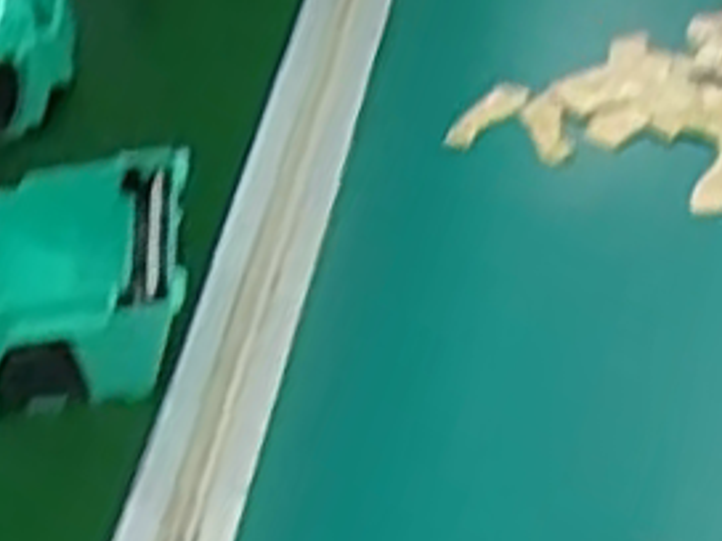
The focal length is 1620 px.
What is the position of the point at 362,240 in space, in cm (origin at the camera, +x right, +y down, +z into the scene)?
(0.1, -1.0, 55.2)

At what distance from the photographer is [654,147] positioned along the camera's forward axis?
56.6 centimetres

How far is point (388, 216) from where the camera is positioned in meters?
0.555

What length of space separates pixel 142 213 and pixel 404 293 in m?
0.091

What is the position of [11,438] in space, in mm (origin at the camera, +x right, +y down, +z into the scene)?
(-110, 53, 525)

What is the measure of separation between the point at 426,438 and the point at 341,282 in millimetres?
60

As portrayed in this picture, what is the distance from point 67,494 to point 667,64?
263 millimetres

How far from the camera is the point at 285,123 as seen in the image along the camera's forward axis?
592mm

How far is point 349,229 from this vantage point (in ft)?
1.813

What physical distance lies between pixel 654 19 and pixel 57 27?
24.7cm

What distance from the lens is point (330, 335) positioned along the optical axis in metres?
0.541

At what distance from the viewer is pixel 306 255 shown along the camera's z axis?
0.550m

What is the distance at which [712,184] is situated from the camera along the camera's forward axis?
55.4 centimetres

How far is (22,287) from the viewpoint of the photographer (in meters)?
0.525

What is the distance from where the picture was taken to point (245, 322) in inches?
21.37

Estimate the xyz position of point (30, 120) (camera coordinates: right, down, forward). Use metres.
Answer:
(-0.124, -0.057, 0.627)

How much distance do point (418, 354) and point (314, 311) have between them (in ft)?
0.123

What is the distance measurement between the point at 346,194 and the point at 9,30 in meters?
0.158
